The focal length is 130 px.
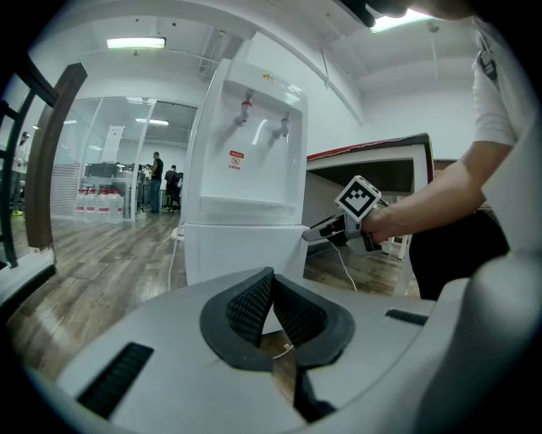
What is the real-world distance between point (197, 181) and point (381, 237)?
39.4cm

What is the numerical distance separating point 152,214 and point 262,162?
3.688m

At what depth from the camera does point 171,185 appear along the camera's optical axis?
3170mm

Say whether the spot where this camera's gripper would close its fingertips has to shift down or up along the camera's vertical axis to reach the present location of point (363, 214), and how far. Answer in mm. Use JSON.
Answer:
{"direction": "up", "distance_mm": 55}

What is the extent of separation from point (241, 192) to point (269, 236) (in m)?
0.125

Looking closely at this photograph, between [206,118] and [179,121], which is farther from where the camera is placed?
[179,121]

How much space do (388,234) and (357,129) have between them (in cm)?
250.7

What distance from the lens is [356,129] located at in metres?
1.713

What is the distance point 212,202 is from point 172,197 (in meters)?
4.233

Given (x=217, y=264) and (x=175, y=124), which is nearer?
(x=217, y=264)

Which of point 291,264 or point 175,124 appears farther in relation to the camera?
point 175,124

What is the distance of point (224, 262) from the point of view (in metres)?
0.269

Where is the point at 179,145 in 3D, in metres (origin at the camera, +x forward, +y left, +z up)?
(3.142, 2.790, 2.120)

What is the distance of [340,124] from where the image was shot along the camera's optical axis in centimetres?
132.6

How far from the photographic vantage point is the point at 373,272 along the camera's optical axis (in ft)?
2.579

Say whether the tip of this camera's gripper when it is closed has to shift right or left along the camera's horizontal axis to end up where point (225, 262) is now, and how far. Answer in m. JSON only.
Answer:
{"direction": "left", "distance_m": 0.111}

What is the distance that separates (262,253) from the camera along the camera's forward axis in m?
0.304

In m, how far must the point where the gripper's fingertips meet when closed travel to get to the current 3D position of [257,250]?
0.195

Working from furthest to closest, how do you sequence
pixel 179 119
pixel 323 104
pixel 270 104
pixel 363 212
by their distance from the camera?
pixel 179 119 → pixel 323 104 → pixel 270 104 → pixel 363 212

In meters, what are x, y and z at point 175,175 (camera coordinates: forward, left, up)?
(3.110, 2.758, 1.148)

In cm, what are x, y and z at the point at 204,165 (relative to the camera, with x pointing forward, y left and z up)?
(23.8, 13.8, 10.2)

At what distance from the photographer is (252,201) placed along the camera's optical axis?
277 millimetres

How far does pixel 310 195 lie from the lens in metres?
1.054

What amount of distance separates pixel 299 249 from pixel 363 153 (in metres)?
0.502

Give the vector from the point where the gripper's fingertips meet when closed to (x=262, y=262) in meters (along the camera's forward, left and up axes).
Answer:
(0.197, 0.029, -0.064)

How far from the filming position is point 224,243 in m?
0.265

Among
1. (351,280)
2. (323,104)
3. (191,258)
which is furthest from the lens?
(323,104)
